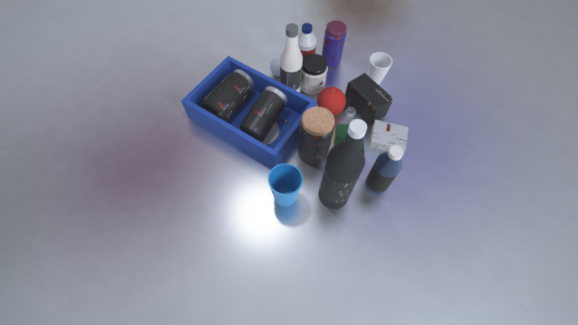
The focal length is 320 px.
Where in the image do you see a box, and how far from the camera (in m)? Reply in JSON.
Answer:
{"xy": [368, 98], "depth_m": 0.862}

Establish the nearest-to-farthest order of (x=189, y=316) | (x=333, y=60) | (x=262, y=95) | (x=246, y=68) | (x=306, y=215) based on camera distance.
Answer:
(x=189, y=316) → (x=306, y=215) → (x=262, y=95) → (x=246, y=68) → (x=333, y=60)

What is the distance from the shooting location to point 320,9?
3.774ft

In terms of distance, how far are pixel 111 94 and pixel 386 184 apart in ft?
2.686

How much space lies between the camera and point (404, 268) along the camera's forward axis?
72.8 cm

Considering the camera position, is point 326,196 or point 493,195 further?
point 493,195

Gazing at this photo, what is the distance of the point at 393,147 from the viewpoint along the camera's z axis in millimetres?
683

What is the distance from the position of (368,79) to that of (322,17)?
0.380 m

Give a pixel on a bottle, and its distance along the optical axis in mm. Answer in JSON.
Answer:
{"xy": [343, 167], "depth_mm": 619}

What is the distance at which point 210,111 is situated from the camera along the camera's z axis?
860 millimetres

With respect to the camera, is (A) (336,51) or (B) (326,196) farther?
(A) (336,51)

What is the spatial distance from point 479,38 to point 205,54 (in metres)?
0.924

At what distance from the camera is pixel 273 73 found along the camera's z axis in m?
0.971

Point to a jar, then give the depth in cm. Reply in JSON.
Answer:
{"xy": [334, 42], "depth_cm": 92.9}

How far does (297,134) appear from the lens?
855 mm

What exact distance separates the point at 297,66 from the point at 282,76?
0.058 meters

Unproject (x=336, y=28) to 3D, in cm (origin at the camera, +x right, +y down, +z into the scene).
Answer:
(13.5, -38.0, 91.4)

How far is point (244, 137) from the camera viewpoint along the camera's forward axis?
2.621 feet

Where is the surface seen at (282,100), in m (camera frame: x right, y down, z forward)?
(-0.018, -0.161, 0.840)

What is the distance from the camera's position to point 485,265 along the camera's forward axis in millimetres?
735
